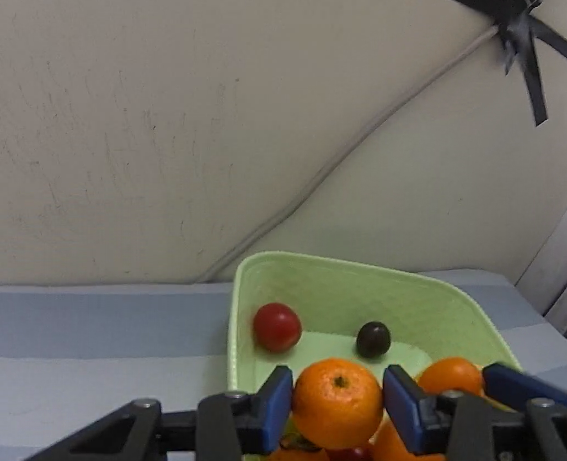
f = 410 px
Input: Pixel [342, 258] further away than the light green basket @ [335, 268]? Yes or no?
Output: Yes.
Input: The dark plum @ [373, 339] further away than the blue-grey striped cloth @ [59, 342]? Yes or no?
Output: Yes.
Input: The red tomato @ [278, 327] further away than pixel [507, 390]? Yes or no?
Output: Yes.
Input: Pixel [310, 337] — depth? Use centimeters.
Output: 26.9 centimeters.
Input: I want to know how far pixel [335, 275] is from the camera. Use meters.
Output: 0.266 meters.
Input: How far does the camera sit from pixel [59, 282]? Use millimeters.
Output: 255 millimeters.
